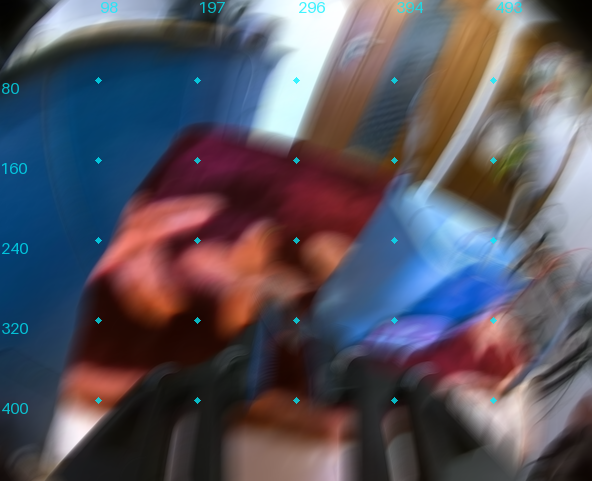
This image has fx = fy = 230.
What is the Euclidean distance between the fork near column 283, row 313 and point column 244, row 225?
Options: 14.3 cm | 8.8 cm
8.8 cm
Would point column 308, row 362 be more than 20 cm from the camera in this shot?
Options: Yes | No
No
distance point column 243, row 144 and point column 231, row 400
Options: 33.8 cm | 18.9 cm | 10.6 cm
33.8 cm
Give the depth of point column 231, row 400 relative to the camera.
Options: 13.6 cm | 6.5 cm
6.5 cm
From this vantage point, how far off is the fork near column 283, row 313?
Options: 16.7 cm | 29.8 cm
16.7 cm
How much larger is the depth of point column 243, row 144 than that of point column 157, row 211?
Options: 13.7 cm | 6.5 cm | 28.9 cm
13.7 cm
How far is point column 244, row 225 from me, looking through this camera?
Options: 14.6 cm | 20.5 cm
20.5 cm
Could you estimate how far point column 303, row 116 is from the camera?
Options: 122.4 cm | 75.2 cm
122.4 cm
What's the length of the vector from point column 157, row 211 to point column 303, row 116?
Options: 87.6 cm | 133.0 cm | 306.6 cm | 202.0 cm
133.0 cm
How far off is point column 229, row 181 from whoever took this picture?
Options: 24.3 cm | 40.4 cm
24.3 cm
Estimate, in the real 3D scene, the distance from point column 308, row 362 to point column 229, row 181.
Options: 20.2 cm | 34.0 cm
20.2 cm
